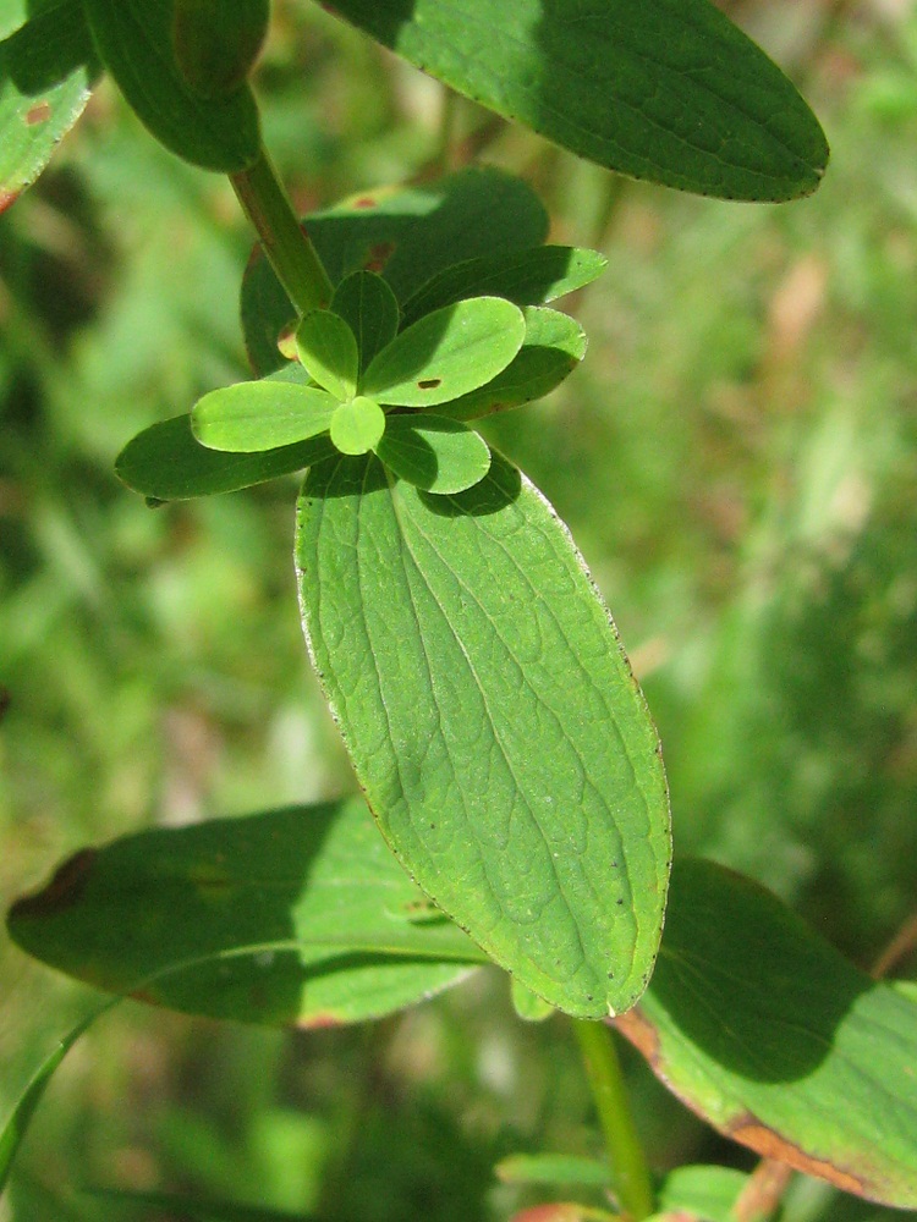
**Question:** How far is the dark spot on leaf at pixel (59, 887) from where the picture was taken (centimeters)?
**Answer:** Its depth is about 10.8 cm.

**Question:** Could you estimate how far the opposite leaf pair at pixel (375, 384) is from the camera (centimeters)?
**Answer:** It's 8.8 cm away.

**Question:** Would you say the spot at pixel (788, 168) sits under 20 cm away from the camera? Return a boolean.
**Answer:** true

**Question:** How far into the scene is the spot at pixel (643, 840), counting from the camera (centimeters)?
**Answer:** Depth: 8.7 cm.

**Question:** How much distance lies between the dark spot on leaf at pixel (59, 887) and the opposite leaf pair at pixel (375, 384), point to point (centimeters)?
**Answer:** 3.7 cm

